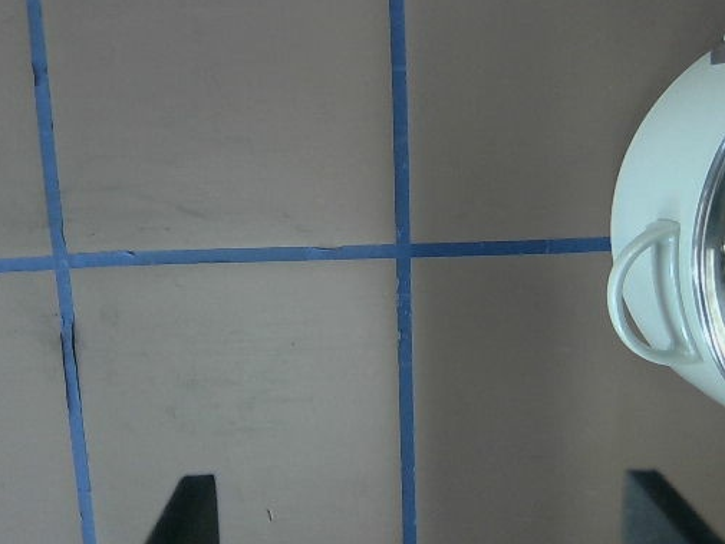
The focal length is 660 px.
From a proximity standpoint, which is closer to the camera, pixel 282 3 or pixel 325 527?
pixel 282 3

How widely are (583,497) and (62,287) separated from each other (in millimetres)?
402

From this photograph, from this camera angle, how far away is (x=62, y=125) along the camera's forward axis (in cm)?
45.0

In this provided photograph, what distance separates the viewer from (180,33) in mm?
435

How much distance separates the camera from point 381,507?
0.49 metres

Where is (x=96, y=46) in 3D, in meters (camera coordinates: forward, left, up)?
(0.439, 0.178, 0.151)

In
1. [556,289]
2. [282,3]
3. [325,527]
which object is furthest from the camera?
[325,527]

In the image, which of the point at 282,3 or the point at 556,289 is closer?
the point at 282,3

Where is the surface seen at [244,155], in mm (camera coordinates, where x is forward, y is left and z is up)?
(449, 80, 79)

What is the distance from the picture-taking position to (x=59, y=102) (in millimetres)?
448

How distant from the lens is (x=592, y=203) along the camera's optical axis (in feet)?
1.46

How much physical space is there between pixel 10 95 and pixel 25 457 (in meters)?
0.26

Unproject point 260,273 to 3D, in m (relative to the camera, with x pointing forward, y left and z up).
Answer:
(0.464, 0.071, -0.001)

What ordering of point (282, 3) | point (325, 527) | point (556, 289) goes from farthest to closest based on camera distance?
1. point (325, 527)
2. point (556, 289)
3. point (282, 3)

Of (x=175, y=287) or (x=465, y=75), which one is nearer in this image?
(x=465, y=75)

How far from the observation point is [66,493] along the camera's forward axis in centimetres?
50.2

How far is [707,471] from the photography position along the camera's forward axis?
1.562ft

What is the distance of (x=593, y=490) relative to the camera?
483mm

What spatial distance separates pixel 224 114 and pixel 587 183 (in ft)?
0.81

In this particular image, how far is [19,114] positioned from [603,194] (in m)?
0.40

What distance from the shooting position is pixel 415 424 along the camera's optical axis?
0.48 meters

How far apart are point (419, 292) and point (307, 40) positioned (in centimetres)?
18.5

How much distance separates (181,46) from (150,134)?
0.205 feet
